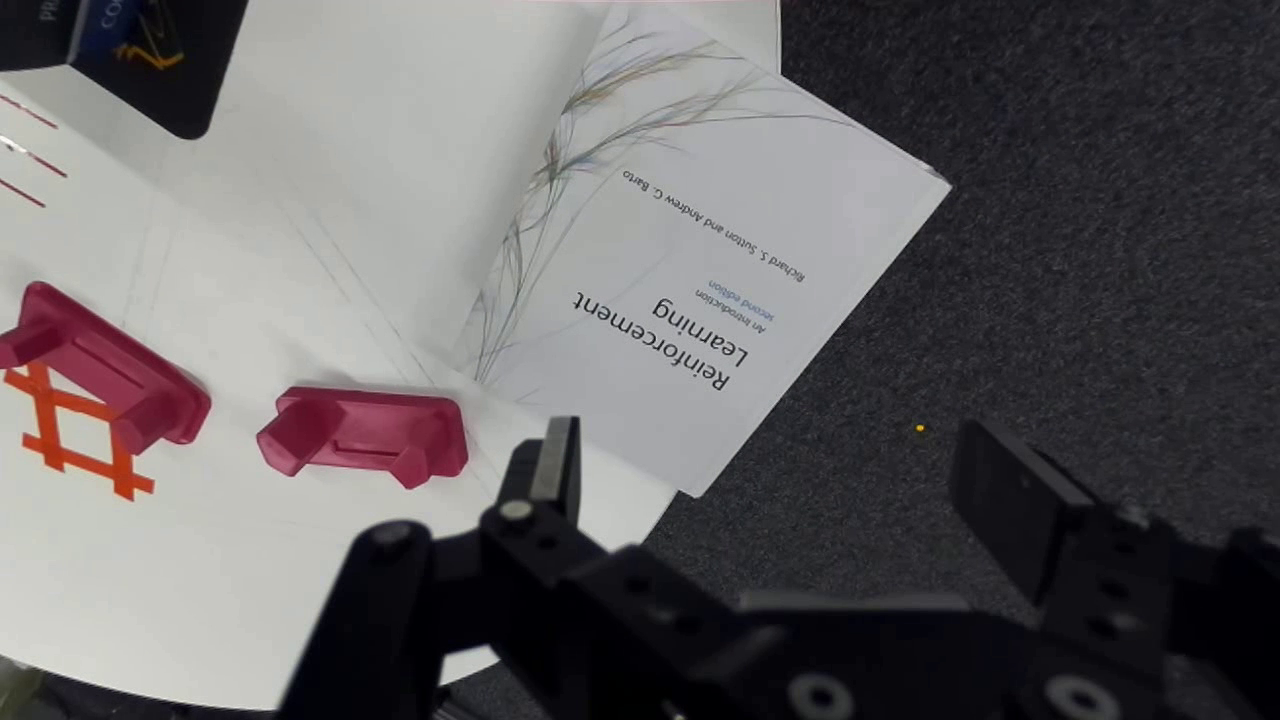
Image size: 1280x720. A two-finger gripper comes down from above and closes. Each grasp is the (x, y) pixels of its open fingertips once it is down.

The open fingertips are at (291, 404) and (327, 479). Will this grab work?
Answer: No

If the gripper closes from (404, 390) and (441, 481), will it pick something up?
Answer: No

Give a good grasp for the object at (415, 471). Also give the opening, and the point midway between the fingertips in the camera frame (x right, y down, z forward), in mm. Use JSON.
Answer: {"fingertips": [[367, 381], [378, 472]], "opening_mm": 84, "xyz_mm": [-191, 52, 511]}

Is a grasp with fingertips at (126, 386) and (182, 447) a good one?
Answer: Yes

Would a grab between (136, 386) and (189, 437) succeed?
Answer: Yes

